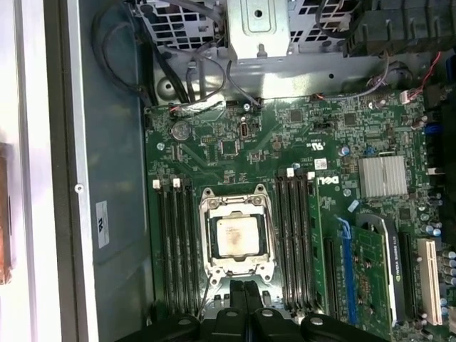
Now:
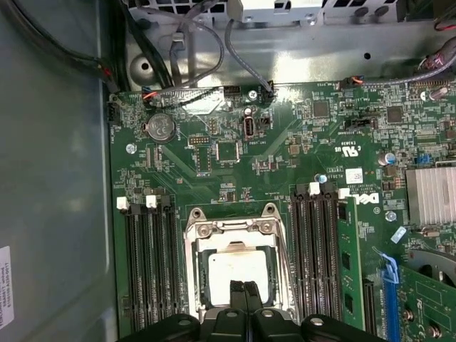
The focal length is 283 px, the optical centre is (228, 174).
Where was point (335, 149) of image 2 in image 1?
[307, 144]
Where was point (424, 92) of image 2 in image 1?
[371, 103]
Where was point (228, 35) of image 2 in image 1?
[228, 70]
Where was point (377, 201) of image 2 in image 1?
[337, 182]
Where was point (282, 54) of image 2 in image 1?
[268, 75]
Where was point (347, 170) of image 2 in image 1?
[315, 160]
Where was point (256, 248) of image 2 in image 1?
[250, 215]
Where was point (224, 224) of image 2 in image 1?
[227, 199]
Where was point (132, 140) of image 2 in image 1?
[161, 140]
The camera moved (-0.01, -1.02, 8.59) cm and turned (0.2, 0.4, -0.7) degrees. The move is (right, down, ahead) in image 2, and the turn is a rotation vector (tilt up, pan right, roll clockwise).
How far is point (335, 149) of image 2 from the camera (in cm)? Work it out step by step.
Same point in image 1: (307, 144)
Lens distortion: small
Corrected for the turn = (307, 144) rotated by (-0.2, -0.4, 0.7) degrees = (305, 146)
Parallax in x = 305 - 335 = -30 px
Pixels from centre = 305 - 228 = 77 px
Depth = (focal length * move right - pixels from centre * move ahead) / parallax = (283 * (-0.01) - 77 * 8.59) / (-30) = (-2.83 - 661.43) / (-30) = -664.26 / (-30) = 22.1 cm
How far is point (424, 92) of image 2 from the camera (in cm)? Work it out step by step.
Same point in image 1: (371, 103)
Lens distortion: small
Corrected for the turn = (371, 103) rotated by (-0.2, -0.4, 0.7) degrees = (369, 106)
Parallax in x = 369 - 424 = -55 px
Pixels from centre = 369 - 228 = 141 px
Depth = (focal length * move right - pixels from centre * move ahead) / parallax = (283 * (-0.01) - 141 * 8.59) / (-55) = (-2.83 - 1211.19) / (-55) = -1214.02 / (-55) = 22.1 cm
